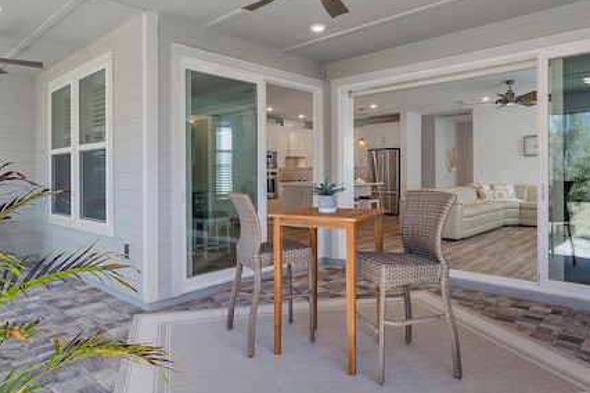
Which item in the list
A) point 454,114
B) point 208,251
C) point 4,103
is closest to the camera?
point 208,251

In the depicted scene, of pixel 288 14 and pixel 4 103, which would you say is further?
pixel 4 103

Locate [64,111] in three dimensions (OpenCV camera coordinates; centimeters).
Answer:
(-277, -102, 483)

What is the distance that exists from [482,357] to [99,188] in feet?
12.1

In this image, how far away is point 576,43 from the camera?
3687 mm

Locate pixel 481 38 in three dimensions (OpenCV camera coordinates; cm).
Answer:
(178, -153, 415)

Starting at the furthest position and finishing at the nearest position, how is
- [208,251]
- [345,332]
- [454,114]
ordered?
[454,114]
[208,251]
[345,332]

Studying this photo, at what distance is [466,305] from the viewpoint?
3.85 m

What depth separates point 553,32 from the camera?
3779 mm

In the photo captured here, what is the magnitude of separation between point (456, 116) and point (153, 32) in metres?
9.44

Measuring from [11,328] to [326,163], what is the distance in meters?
4.64

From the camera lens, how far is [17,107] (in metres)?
5.34

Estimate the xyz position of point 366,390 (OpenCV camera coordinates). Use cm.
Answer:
(37, 103, 234)

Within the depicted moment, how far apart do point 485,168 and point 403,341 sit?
8.37 m

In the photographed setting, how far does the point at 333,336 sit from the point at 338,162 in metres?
2.68

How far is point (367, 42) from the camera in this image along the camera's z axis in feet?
14.8

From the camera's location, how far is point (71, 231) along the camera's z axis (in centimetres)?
472

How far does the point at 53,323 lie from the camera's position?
3269 millimetres

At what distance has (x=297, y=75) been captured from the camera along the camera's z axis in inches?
196

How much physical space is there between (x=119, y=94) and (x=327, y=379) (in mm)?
3040

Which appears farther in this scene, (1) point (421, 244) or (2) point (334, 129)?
(2) point (334, 129)

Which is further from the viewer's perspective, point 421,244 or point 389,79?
point 389,79

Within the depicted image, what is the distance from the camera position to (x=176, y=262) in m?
3.78
